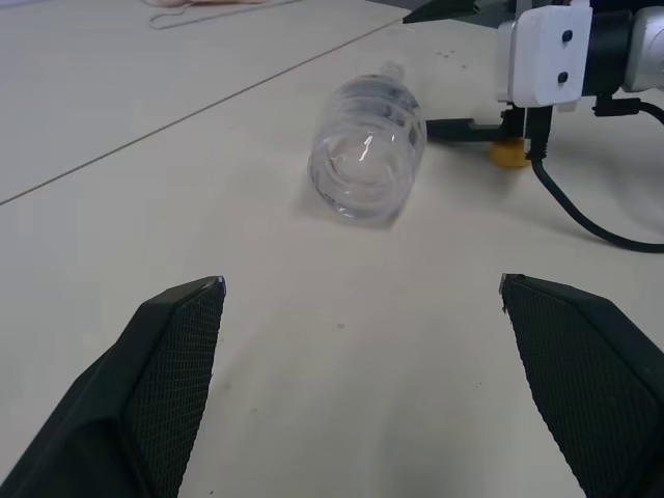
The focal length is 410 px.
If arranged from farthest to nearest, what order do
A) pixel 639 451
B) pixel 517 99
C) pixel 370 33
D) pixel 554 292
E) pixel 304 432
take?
pixel 370 33 → pixel 517 99 → pixel 304 432 → pixel 554 292 → pixel 639 451

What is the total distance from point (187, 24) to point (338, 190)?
404mm

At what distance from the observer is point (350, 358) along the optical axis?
17.1 cm

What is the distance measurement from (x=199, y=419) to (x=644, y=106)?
0.948ft

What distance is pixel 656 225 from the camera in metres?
0.250

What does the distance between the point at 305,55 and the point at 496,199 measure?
0.295 meters

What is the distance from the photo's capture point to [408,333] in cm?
18.3

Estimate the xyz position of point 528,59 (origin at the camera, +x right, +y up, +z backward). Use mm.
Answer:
(96, 94, -196)

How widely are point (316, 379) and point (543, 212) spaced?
0.598ft

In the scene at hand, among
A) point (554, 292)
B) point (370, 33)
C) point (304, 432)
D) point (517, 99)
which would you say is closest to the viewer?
point (554, 292)

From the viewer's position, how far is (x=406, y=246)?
0.229 metres

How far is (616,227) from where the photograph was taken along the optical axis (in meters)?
0.246

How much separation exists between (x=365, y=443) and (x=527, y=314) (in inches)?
3.26

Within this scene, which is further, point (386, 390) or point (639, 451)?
point (386, 390)

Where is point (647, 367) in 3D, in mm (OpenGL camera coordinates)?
(48, -18, -61)

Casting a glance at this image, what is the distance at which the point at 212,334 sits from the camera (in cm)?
9.3

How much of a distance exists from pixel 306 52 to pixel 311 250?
0.327 metres

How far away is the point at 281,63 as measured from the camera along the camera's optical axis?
42.5 cm

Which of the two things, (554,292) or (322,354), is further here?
(322,354)

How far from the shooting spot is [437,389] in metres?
0.162

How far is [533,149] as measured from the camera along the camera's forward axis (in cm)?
23.5

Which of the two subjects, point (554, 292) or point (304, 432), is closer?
point (554, 292)

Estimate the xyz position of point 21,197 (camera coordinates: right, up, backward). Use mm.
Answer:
(-178, 31, -231)
